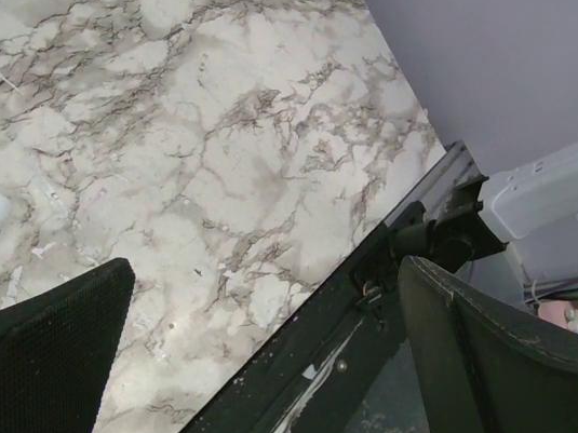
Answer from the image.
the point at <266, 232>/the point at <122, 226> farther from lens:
point at <266, 232>
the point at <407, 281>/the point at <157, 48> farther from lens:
point at <157, 48>
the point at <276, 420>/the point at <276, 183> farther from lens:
point at <276, 183>
